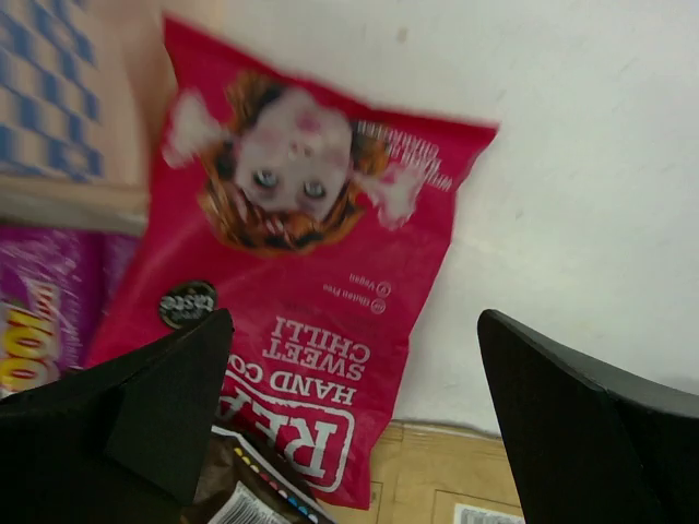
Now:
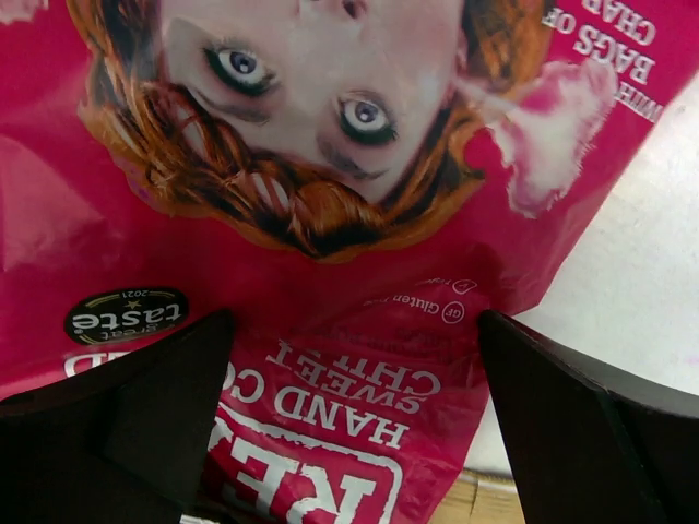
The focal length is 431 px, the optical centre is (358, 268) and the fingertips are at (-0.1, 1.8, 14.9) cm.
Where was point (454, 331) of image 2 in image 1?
[378, 317]
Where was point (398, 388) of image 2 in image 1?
[345, 354]
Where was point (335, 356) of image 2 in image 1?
[308, 336]
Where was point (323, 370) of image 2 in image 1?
[301, 349]
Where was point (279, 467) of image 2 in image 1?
[276, 421]
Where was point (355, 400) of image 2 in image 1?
[321, 371]
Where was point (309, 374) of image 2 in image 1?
[292, 354]
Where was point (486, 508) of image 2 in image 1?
[410, 443]
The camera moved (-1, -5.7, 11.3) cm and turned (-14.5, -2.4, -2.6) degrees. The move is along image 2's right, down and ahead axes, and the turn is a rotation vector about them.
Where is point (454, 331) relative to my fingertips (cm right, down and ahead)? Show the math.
Same point in image 1: (378, 317)
Lens distortion: small
Corrected for the turn = (378, 317) rotated by (14.5, 2.4, 2.6) degrees = (397, 209)
Shift in y = 209 - 331 = -122 px
Pixels from centre = 209 - 268 = -59 px
Depth = (focal length * move down - pixels from centre * move ahead) / shift = (431 * (-5.7) - (-59) * 11.3) / (-122) = (-2456.7 - (-666.7)) / (-122) = -1790 / (-122) = 14.7 cm
Right of the camera = (x - centre x) * depth / focal length = (454 - 358) * 14.7 / 431 = 3.3 cm
Down from the camera = (y - centre y) * depth / focal length = (331 - 268) * 14.7 / 431 = 2.1 cm
From the fingertips = (right, down, depth) - fingertips = (3.3, 2.1, 14.7) - (-0.1, 1.8, 14.9) = (3.4, 0.3, -0.2) cm
Between the fingers? maybe
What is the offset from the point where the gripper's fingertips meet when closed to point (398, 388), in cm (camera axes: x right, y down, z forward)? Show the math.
Same point in image 1: (345, 354)
Lens distortion: small
Corrected for the turn = (345, 354) rotated by (14.5, 2.4, 2.6) degrees = (362, 244)
Shift in y = 244 - 388 = -144 px
Pixels from centre = 244 - 268 = -24 px
Depth = (focal length * move down - pixels from centre * move ahead) / shift = (431 * (-5.7) - (-24) * 11.3) / (-144) = (-2456.7 - (-271.2)) / (-144) = -2185.5 / (-144) = 15.2 cm
Right of the camera = (x - centre x) * depth / focal length = (398 - 358) * 15.2 / 431 = 1.4 cm
Down from the camera = (y - centre y) * depth / focal length = (388 - 268) * 15.2 / 431 = 4.2 cm
From the fingertips = (right, down, depth) - fingertips = (1.4, 4.2, 15.2) - (-0.1, 1.8, 14.9) = (1.5, 2.4, 0.3) cm
Between the fingers? maybe
